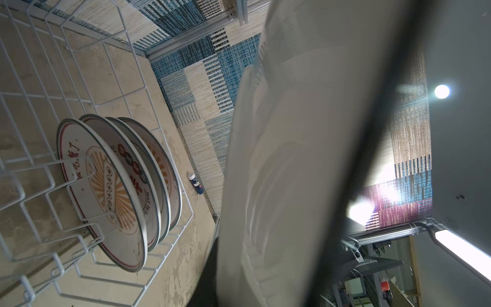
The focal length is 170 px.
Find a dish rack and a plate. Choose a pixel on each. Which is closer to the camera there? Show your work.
Dish rack: pixel (40, 162), depth ~ 25.2 cm
Plate: pixel (121, 150), depth ~ 19.5 cm
Comparison: 19.5 < 25.2
Closer: plate
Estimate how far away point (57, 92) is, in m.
0.303
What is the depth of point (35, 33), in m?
0.295
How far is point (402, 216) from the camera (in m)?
0.782
